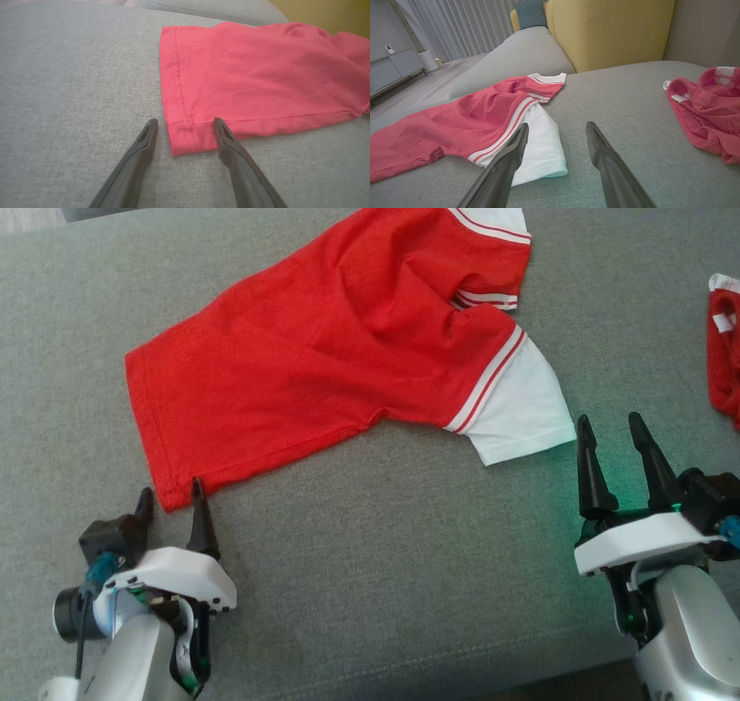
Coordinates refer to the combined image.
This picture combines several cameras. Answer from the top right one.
* **sensor-to-point [447, 138] distance:** 19 cm
* **measured depth of the yellow backrest near [610, 32]:** 44 cm
* **the yellow backrest near [610, 32] to point [622, 134] dist:** 40 cm
* **point [564, 136] to point [712, 159] straight line:** 16 cm
* **farther one between point [484, 38] and point [712, 159]:** point [484, 38]
* **line length point [509, 18] to point [484, 38]:** 72 cm
* **point [466, 120] camera range:** 23 cm
* **camera-to-point [564, 136] distance:** 19 cm
